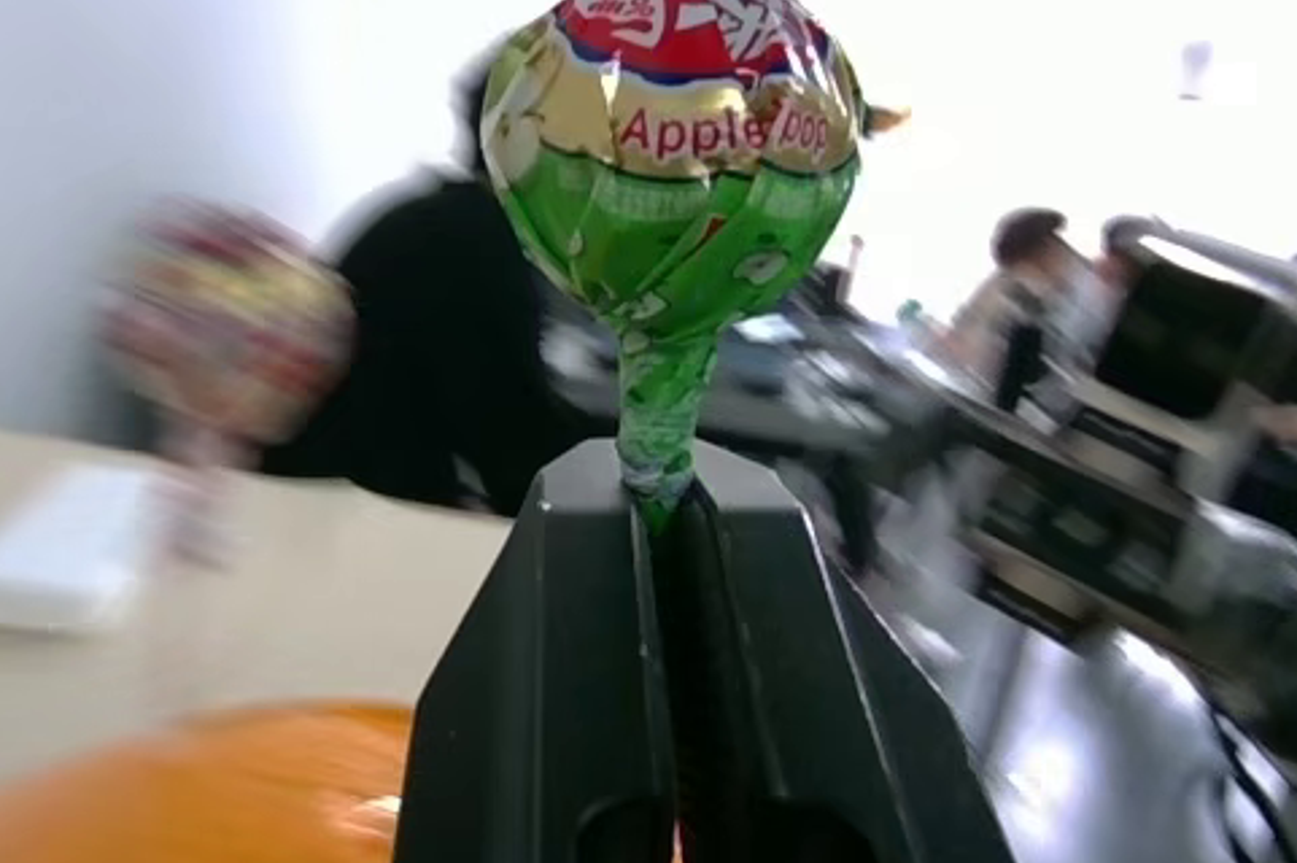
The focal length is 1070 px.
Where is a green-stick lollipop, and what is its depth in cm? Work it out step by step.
Location: (678, 136)
Edge pixels: (556, 285), (858, 147)
Size in pixels = √((858 - 556)² + (285 - 147)²) = 332 px
Real size ≈ 2.5 cm
Depth = focal length · real size / size in pixels = 1070 · 2.5 / 332 = 8.1 cm
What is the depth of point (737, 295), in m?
0.08
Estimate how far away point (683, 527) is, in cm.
8.1
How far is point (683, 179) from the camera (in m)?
0.07
